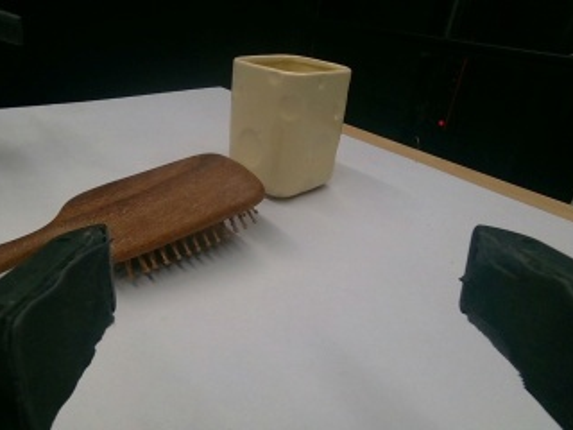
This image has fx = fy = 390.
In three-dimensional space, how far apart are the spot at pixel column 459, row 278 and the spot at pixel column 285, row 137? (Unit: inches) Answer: approx. 6.4in
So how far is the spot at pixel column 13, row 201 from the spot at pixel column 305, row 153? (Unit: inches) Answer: approx. 9.6in
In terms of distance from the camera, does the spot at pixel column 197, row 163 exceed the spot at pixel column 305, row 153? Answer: no
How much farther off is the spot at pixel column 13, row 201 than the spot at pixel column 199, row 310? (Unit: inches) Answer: approx. 3.0in
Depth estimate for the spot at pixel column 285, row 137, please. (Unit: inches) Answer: approx. 12.3in
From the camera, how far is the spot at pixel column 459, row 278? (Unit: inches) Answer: approx. 10.8in
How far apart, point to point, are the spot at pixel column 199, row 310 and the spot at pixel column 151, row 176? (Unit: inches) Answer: approx. 3.9in
